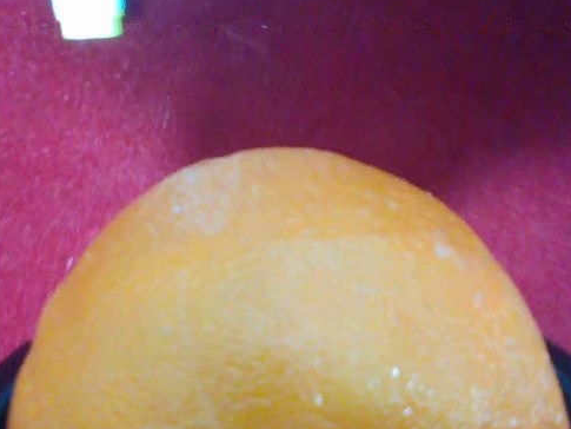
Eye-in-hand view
est. distance the spot at pixel (191, 243) to the spot at pixel (409, 396) (cm):
2.9
the spot at pixel (482, 101) to the spot at pixel (515, 408) straight line (cm):
11.4
distance from camera to the spot at pixel (316, 340) (cm):
7.6
the spot at pixel (515, 408) range from camera (cm):
8.1
the spot at pixel (409, 396) distance to camera (cm):
7.6
the spot at pixel (482, 101) observed depth (cm):
18.1
